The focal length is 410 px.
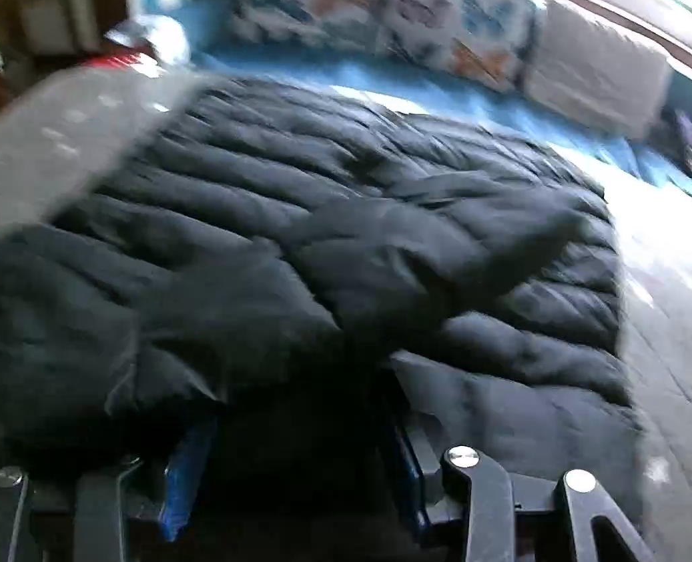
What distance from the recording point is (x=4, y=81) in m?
2.003

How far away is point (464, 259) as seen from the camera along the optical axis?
0.114 meters

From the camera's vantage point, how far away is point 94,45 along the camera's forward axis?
7.379ft

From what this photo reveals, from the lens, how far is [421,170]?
323mm

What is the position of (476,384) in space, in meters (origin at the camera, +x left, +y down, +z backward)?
(-0.066, 0.051, -0.193)

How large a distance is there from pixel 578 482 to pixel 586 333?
18.7 cm

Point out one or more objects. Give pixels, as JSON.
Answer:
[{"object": "jacket", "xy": [324, 221]}]

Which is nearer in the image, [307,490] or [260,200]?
[307,490]

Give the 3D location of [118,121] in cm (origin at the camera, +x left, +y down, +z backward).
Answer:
(27.4, -19.8, -42.1)

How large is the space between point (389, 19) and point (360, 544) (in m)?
1.788

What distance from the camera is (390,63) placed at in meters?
1.484

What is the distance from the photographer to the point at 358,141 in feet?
1.129

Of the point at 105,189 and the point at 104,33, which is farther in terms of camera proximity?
the point at 104,33

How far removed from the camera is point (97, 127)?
0.411 m

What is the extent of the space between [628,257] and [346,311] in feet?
1.198

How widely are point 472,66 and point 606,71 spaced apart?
0.601 m

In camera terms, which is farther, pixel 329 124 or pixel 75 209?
pixel 329 124

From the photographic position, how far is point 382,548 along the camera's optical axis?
143 mm
